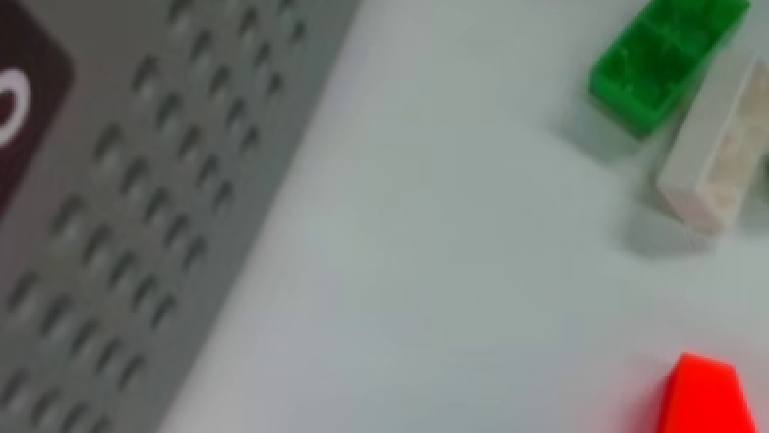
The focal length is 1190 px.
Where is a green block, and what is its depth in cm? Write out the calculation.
Pixel: (644, 75)
Opposite edges: (636, 19), (698, 73)
Size in the image = sqrt((698 - 636)^2 + (73 - 19)^2) = 82 px
Physical size ≈ 1.6 cm
Distance = focal length * physical size / size in the image = 1190 * 1.6 / 82 = 23.2 cm
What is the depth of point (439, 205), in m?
0.235
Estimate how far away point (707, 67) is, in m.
0.236
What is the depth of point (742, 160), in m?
0.231
